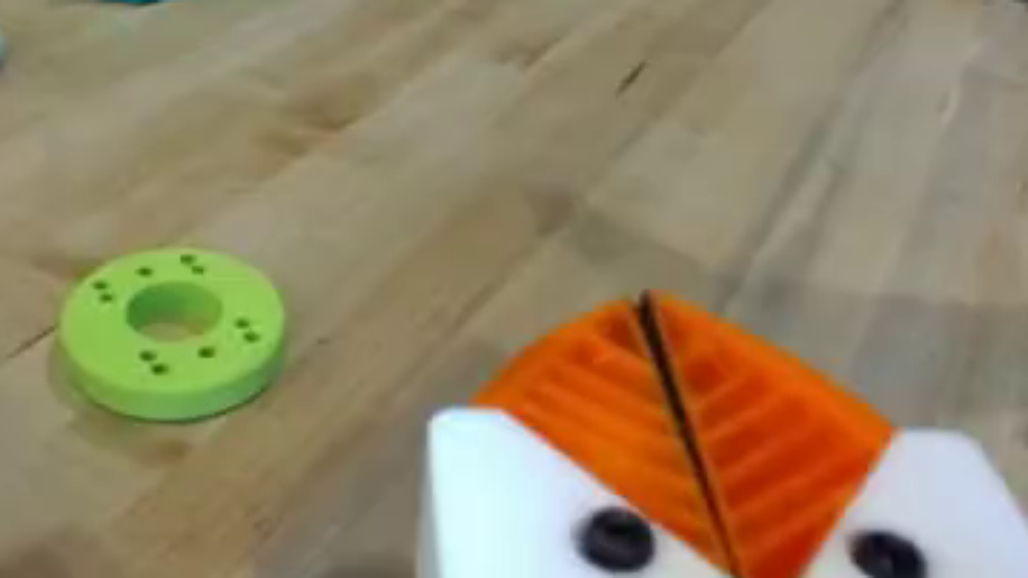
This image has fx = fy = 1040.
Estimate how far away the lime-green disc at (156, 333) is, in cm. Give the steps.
Real span ≈ 8.7 cm
Endpoints: (58, 333), (284, 333)
Span in the image = 284 - 58 = 226 px
Distance from the camera = focal length · real span / span in the image = 1040 · 8.7 / 226 = 40.0 cm
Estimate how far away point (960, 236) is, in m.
0.536
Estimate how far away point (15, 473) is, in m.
0.367
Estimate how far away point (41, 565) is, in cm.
33.7
